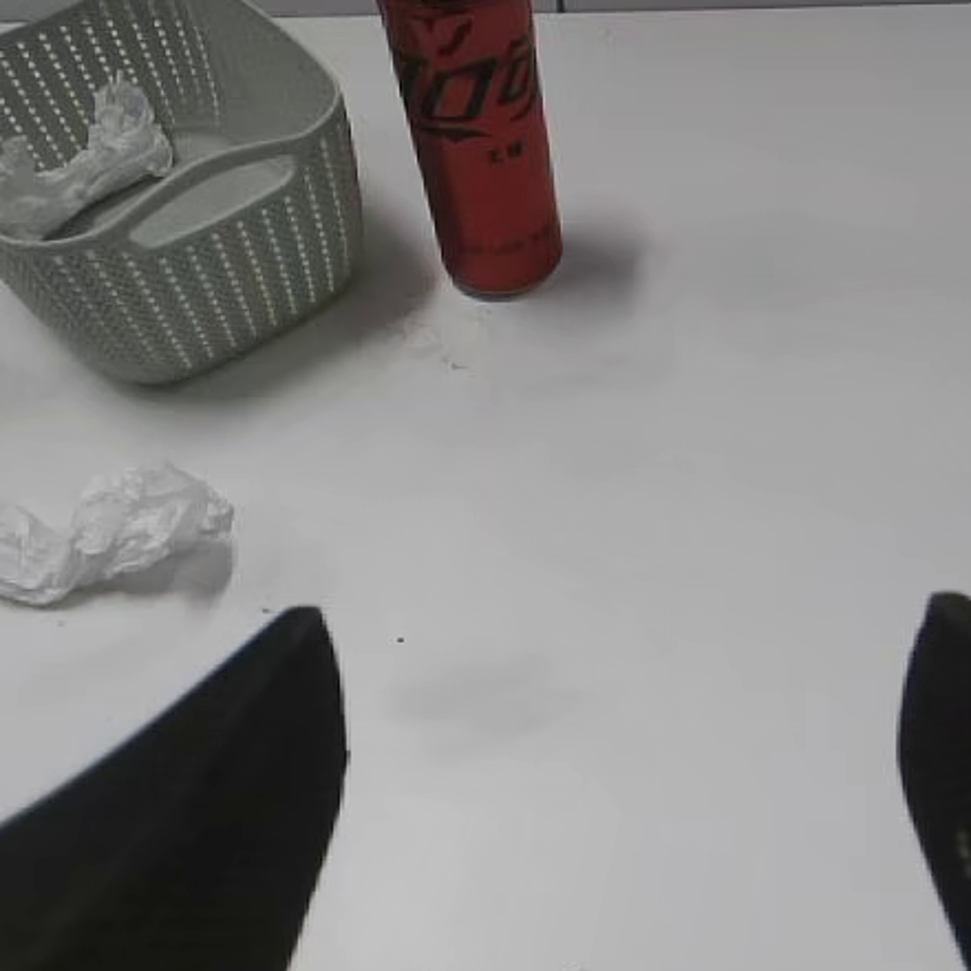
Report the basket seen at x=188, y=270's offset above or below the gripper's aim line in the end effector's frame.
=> down: 32 mm
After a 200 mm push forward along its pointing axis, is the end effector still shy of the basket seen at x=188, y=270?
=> yes
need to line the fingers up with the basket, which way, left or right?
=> left
